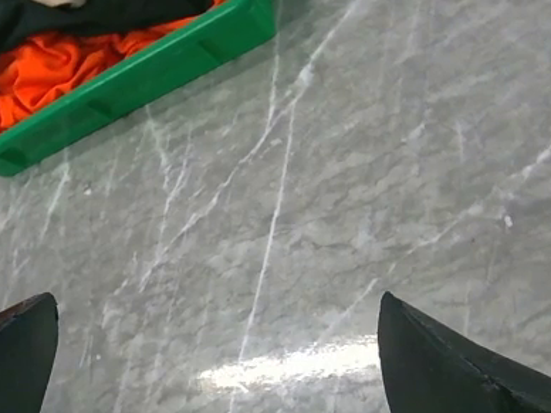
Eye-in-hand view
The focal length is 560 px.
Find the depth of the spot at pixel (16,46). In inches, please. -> 19.3 in
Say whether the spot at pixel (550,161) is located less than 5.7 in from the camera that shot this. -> nope
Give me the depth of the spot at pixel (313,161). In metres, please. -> 0.406 m
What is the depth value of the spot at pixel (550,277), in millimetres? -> 310 mm
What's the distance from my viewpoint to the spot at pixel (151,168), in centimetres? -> 48.6 cm
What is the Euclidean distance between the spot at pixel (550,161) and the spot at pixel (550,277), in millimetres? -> 67 mm
